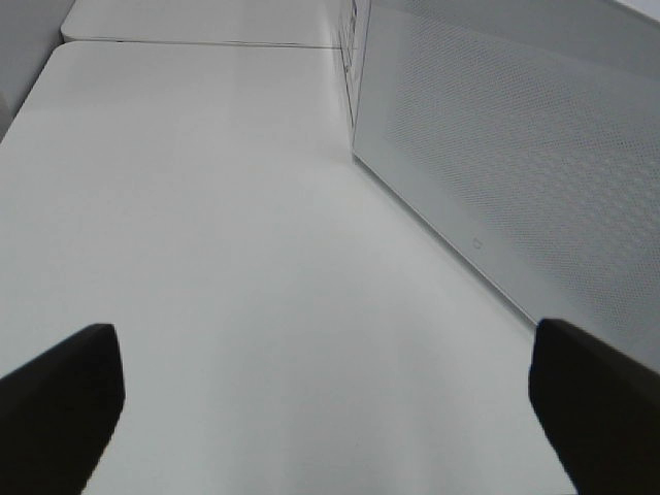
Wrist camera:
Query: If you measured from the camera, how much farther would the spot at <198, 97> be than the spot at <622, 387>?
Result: 48.9 cm
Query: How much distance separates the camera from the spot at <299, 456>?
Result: 32.3 cm
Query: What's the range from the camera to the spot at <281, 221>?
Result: 45.8 cm
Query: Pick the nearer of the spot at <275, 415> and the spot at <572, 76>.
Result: the spot at <572, 76>
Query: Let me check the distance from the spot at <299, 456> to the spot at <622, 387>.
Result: 27.0 cm
